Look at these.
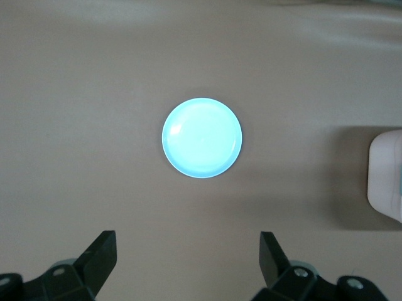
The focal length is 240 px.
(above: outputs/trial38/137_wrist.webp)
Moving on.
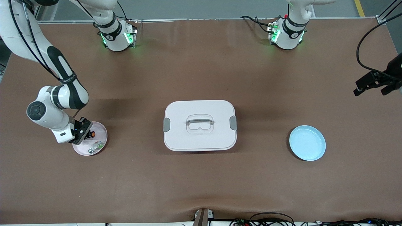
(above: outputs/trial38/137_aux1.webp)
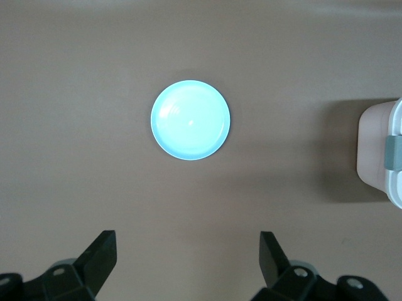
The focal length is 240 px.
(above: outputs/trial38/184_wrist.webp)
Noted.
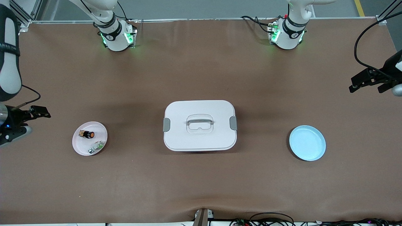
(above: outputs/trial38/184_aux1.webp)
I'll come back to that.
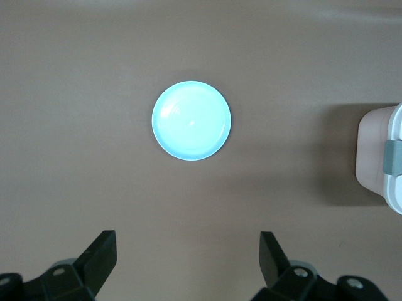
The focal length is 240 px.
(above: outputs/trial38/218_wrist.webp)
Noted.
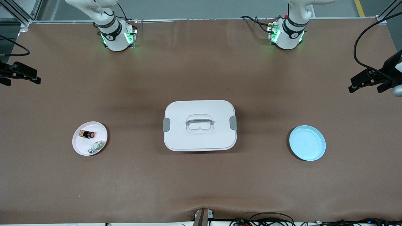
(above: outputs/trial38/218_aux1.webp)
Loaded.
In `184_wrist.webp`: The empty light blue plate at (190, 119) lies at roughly 0.580 m from the camera.
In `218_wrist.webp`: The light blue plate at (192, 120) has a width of 0.188 m.
